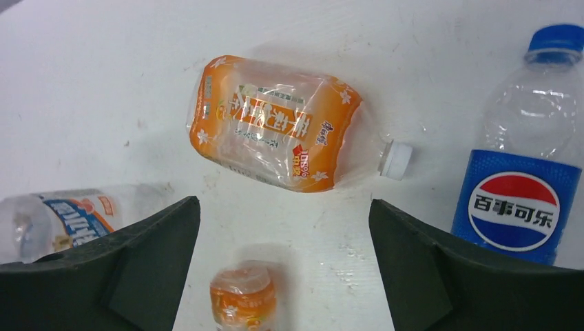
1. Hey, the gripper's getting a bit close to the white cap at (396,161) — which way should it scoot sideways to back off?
left
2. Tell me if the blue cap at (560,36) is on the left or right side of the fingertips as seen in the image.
right
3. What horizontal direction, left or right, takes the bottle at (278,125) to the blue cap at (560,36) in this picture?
right
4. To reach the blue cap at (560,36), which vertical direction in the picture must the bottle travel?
up
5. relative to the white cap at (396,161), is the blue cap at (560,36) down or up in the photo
up
